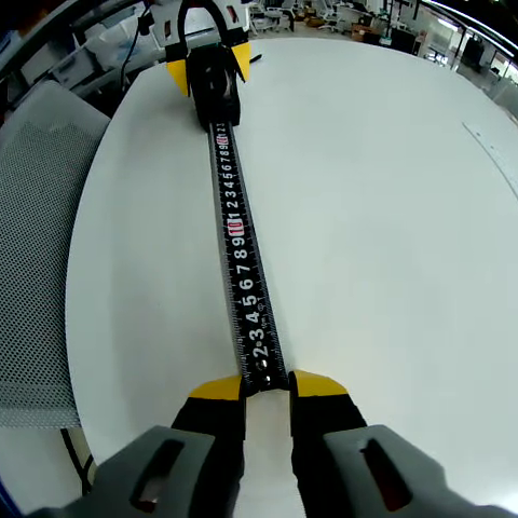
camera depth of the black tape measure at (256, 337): 12.1 cm.
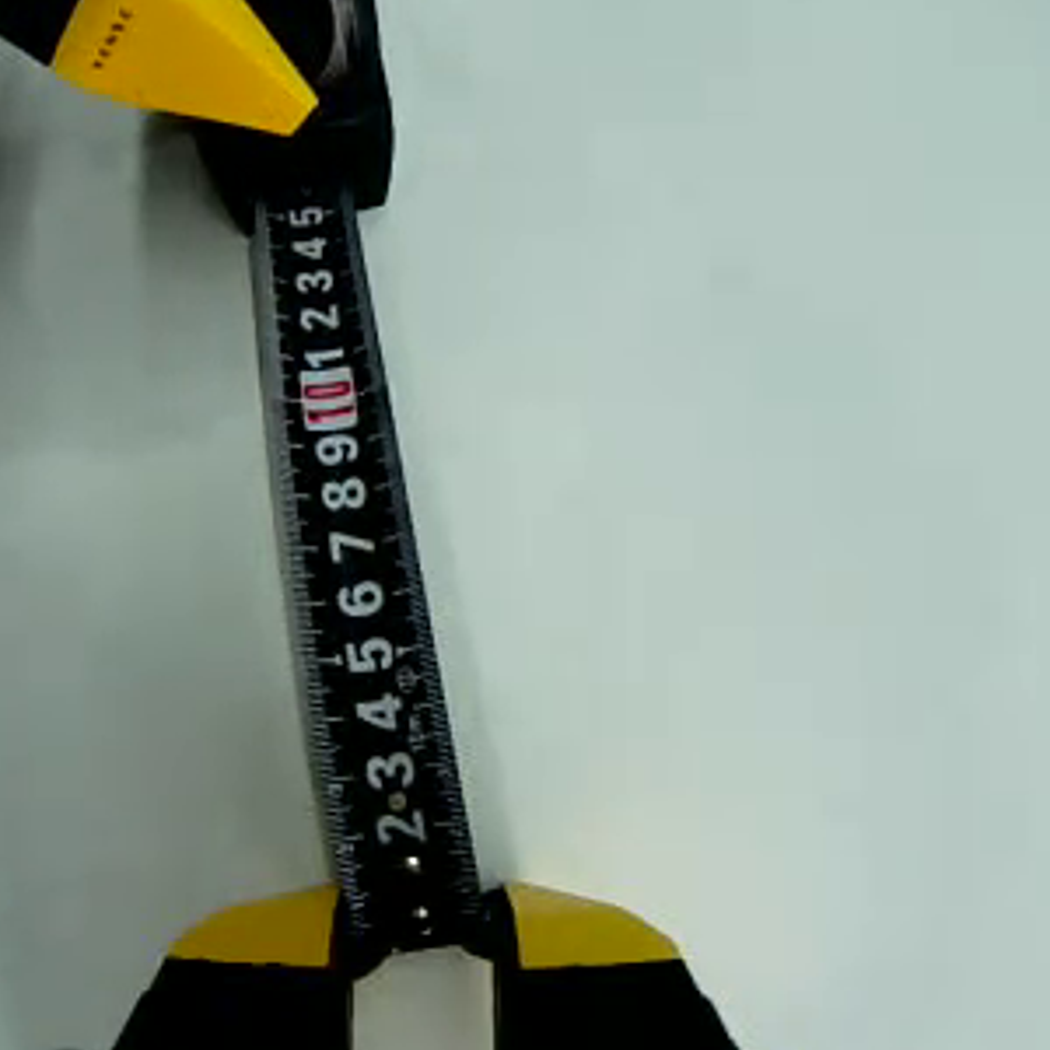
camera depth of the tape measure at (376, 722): 11.9 cm.
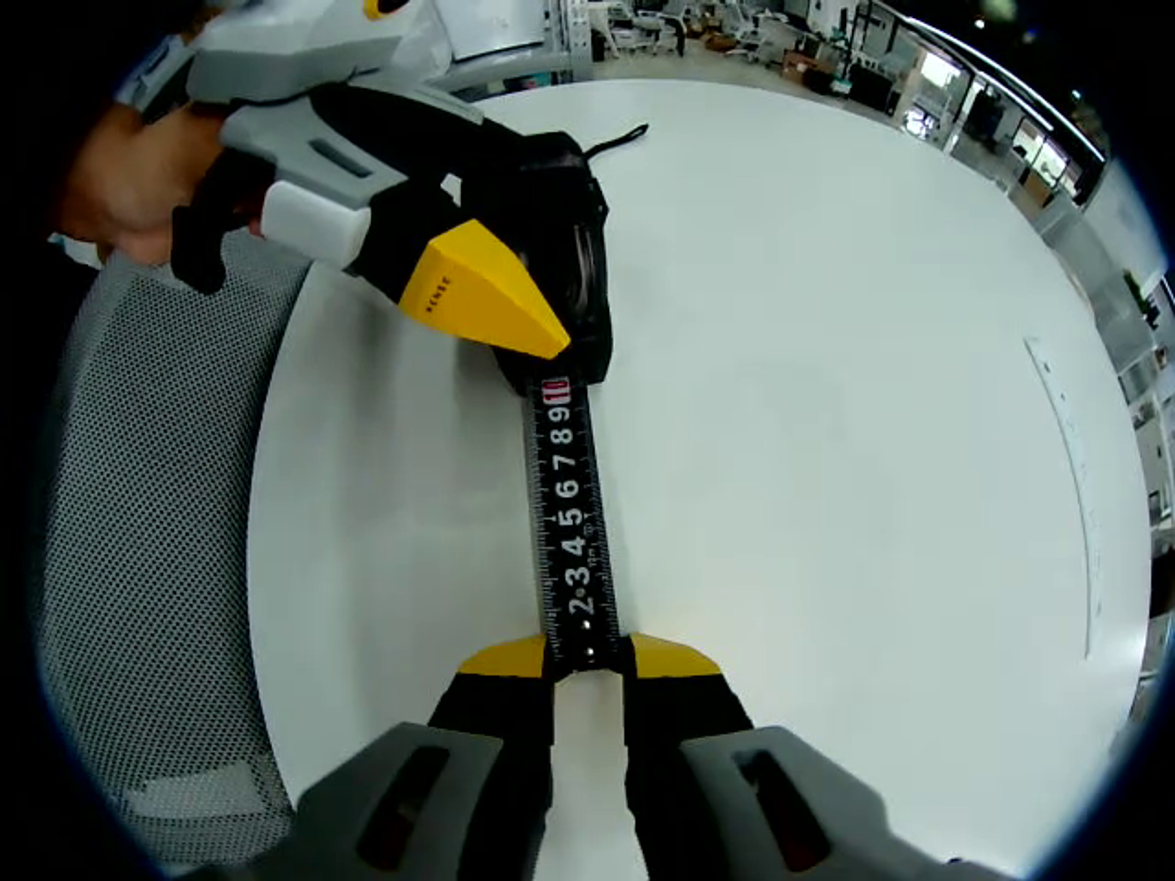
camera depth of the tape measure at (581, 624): 11.1 cm.
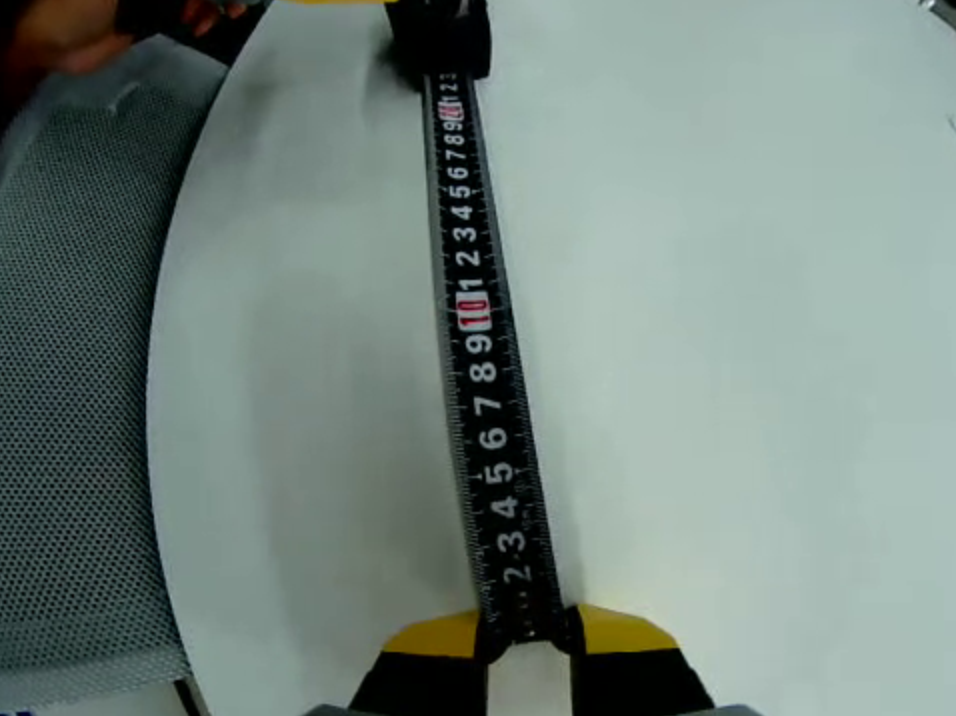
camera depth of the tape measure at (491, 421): 12.0 cm.
